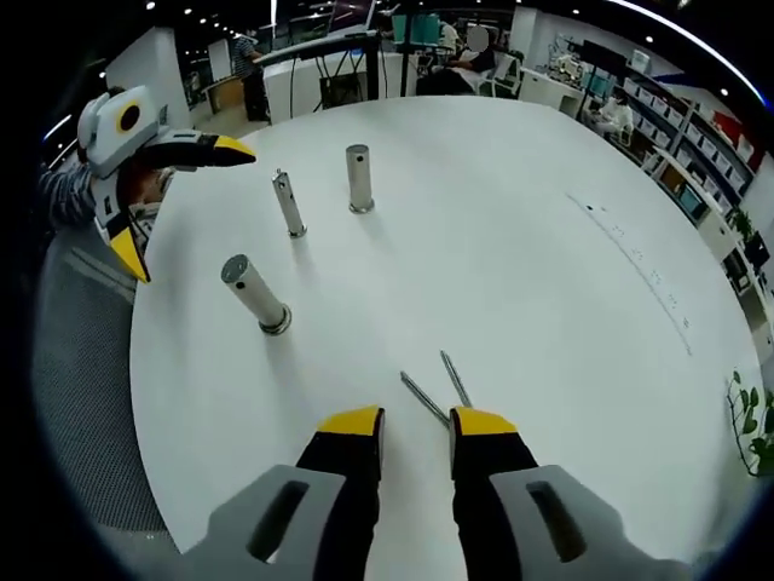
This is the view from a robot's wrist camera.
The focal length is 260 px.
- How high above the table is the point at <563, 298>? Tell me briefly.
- Its height is 0 mm.
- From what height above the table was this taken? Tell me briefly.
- The camera is at 161 mm.
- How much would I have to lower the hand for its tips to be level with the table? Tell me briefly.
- The drop is 22 mm.
